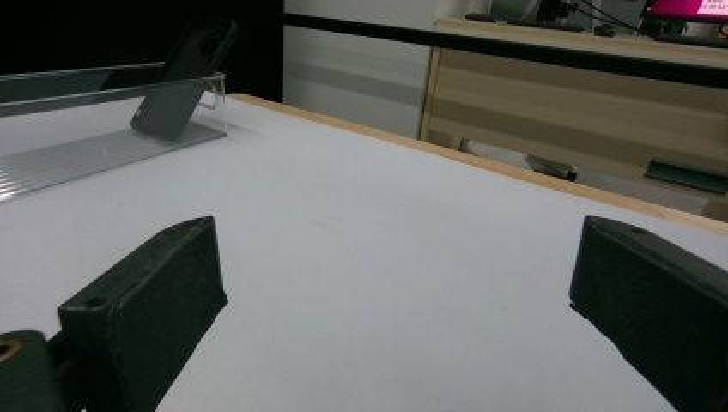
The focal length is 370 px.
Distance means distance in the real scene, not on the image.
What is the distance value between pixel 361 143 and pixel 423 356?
12.78 inches

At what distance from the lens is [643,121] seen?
46.34 inches

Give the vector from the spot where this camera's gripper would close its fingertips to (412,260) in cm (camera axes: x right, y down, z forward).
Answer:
(2.7, 3.3, 16.0)

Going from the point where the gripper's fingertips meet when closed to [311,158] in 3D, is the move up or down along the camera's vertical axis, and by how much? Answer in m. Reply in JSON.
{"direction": "up", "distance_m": 0.059}

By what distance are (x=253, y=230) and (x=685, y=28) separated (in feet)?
6.13

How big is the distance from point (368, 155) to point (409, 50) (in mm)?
1162

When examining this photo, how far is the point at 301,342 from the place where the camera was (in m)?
0.20

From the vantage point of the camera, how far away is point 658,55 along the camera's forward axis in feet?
3.51

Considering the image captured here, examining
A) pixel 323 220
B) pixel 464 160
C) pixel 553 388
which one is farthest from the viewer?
pixel 464 160

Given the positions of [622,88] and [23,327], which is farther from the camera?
[622,88]

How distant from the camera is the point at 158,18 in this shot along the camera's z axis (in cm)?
123.5

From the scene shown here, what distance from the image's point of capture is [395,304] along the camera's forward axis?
0.758ft

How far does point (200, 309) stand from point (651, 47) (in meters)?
1.41

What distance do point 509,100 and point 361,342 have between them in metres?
1.37

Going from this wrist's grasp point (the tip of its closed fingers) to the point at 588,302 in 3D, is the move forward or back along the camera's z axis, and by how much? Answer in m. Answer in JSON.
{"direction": "back", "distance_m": 0.023}

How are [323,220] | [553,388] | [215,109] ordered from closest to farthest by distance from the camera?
1. [553,388]
2. [323,220]
3. [215,109]

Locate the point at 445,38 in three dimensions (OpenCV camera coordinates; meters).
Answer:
(0.240, -0.489, 1.088)

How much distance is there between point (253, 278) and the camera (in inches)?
9.47

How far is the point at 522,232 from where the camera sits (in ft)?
1.04

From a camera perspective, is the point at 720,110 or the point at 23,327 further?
the point at 720,110

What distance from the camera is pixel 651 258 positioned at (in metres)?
0.07

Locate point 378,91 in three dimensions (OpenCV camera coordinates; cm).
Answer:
(6.5, -48.6, 159.5)

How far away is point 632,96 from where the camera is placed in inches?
45.87

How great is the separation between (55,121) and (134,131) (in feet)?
0.22

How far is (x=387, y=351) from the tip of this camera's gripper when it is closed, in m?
0.11

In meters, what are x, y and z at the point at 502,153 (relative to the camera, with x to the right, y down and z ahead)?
(0.721, -0.270, 1.935)

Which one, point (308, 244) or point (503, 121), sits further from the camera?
point (503, 121)
